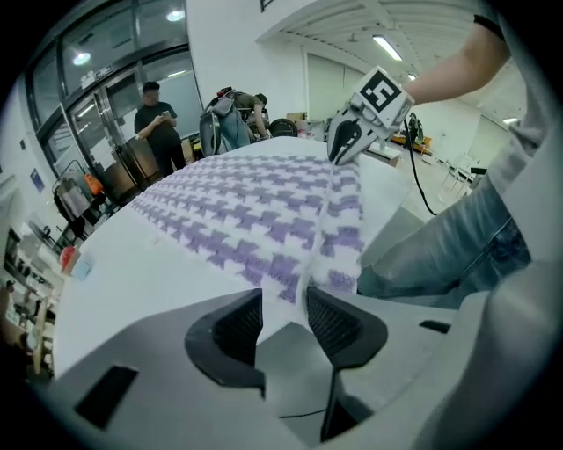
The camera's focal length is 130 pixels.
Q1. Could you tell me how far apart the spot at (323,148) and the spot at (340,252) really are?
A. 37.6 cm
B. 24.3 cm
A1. A.

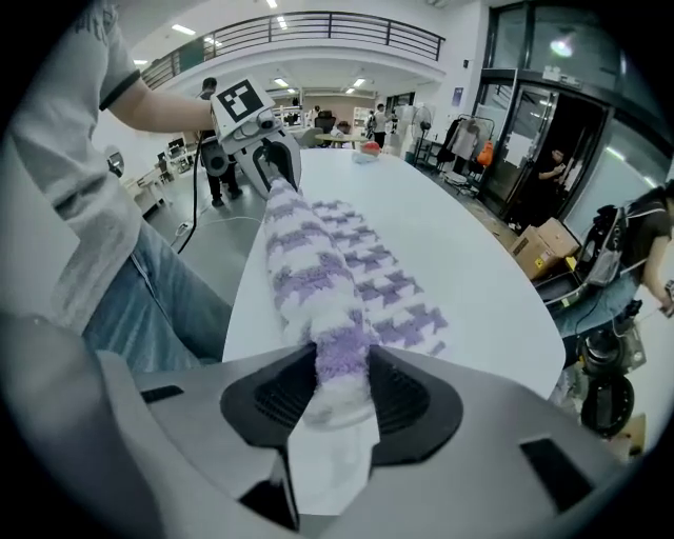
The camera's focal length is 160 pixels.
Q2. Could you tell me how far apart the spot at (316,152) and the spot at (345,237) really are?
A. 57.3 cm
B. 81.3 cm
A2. B.

